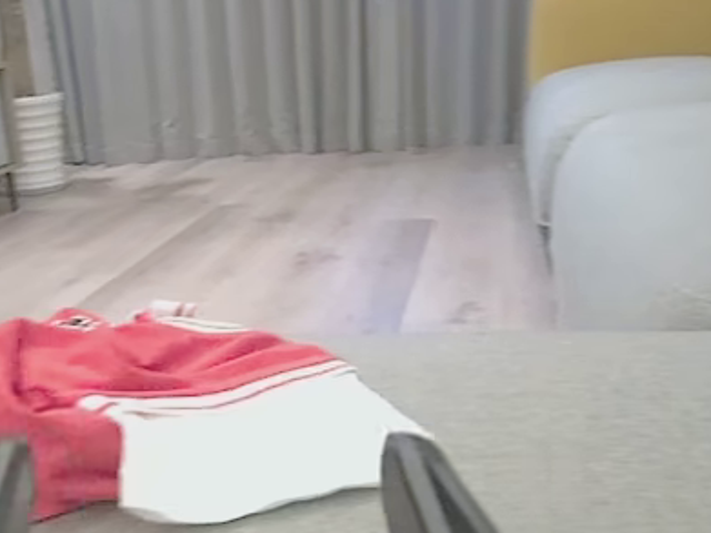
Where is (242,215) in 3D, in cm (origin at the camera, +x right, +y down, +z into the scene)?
(-34.0, -15.1, 272.3)

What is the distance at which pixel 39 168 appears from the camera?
3.284 metres

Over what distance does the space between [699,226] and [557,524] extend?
60.8 centimetres

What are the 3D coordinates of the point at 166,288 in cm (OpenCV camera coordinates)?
(-42.5, 4.8, 199.7)

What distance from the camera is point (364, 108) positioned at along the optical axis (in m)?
3.847

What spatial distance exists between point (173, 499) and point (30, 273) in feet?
6.612

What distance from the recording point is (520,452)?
0.364 metres

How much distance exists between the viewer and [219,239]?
2454mm

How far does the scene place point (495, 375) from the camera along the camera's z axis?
44.8 centimetres

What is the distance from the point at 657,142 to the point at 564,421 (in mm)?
983

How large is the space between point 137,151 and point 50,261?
1.774 meters

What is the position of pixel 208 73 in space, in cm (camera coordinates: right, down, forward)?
(-63.0, -81.4, 388.9)

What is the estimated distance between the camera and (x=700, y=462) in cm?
35.0

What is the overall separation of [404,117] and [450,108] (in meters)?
0.182

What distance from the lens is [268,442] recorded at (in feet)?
1.227

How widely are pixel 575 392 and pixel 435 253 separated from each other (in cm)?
177.5

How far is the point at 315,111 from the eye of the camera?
12.709 ft

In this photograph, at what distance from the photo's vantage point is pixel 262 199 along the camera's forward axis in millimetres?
2934
